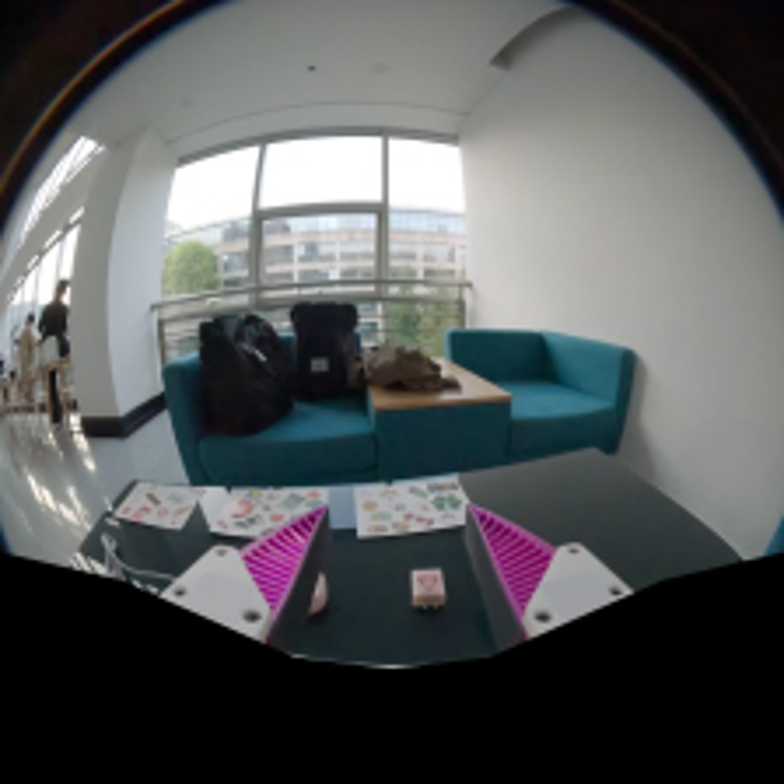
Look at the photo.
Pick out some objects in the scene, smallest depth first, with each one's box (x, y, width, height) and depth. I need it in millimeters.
small pink white box: [413, 567, 31, 42], 307 mm
white sticker sheet: [116, 483, 90, 45], 454 mm
white sticker sheet: [206, 486, 123, 53], 486 mm
pink round object: [231, 500, 21, 18], 495 mm
white sticker sheet: [354, 476, 115, 63], 526 mm
black bag: [200, 315, 94, 119], 881 mm
wooden side table: [368, 357, 143, 123], 943 mm
brown bag: [364, 343, 94, 49], 996 mm
black bag: [290, 301, 70, 98], 1268 mm
teal sofa: [164, 329, 470, 157], 1294 mm

